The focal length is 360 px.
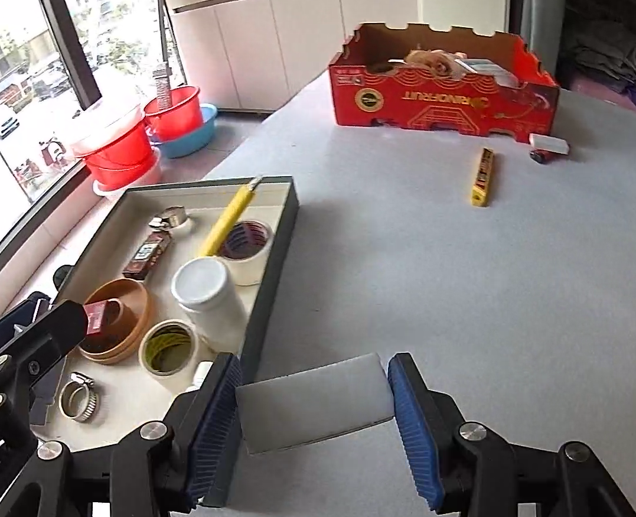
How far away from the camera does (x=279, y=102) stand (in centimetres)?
151.2

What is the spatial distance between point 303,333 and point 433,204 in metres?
0.182

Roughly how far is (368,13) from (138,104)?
0.905 m

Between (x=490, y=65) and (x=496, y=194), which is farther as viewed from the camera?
(x=490, y=65)

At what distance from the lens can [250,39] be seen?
1.306 meters

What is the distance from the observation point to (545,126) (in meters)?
0.375

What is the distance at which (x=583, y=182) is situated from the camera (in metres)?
0.344

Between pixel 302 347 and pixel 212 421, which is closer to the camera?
pixel 212 421

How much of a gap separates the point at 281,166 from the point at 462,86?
0.238 m

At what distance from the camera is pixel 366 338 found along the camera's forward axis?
0.260 m

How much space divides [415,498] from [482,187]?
0.953 feet

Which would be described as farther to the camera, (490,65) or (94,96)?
(94,96)

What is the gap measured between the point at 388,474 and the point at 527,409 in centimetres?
10.5

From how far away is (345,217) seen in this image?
1.140 feet

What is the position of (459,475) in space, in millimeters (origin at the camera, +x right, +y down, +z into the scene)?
(31, 46, 64)

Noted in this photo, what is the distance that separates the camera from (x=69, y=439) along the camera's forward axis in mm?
217

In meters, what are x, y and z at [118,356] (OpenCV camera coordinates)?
(-0.161, 0.078, 0.255)

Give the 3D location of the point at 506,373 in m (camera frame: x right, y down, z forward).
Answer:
(0.134, 0.080, 0.225)

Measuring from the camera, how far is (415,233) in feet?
1.063

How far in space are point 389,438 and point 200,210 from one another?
294 millimetres

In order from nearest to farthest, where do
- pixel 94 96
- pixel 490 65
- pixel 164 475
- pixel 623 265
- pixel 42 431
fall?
pixel 164 475
pixel 42 431
pixel 623 265
pixel 490 65
pixel 94 96

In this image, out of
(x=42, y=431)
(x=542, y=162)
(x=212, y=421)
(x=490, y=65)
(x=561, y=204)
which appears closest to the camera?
(x=212, y=421)

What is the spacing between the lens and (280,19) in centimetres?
118.6
